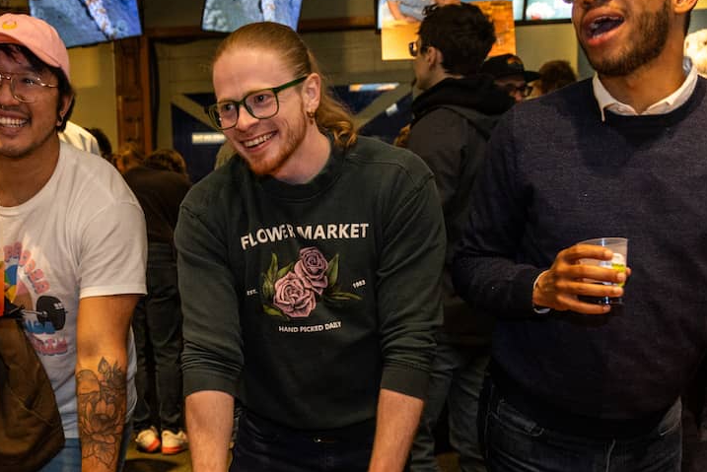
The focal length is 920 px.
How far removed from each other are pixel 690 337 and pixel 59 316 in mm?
1478

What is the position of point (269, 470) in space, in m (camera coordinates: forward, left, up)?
(2.27, 0.21, -0.59)

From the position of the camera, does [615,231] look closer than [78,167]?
Yes

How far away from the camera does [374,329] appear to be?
2.16 metres

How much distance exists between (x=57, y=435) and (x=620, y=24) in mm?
1625

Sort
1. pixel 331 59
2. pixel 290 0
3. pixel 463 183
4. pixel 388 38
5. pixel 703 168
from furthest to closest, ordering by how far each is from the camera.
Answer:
1. pixel 331 59
2. pixel 290 0
3. pixel 388 38
4. pixel 463 183
5. pixel 703 168

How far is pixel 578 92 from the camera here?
2.09 m

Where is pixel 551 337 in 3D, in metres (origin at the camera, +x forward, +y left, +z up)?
(2.04, -0.44, -0.23)

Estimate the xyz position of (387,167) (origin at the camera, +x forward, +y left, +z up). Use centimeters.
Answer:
(215, -8, 16)

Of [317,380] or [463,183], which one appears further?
[463,183]

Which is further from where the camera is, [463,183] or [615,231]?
[463,183]

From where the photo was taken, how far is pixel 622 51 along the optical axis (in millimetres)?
1960

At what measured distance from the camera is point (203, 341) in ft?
6.77

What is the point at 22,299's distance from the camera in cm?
224

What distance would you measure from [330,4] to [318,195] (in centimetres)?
1001

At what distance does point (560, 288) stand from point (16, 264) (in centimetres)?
132

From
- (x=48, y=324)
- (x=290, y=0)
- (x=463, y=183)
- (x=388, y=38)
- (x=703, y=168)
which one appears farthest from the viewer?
(x=290, y=0)

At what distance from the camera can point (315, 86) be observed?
2131mm

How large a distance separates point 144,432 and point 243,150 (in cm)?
399

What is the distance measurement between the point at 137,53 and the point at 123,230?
32.4ft

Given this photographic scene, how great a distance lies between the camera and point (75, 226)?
2.22 m

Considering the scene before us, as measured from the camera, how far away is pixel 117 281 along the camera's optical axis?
2.19m

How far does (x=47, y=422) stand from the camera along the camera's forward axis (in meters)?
2.20
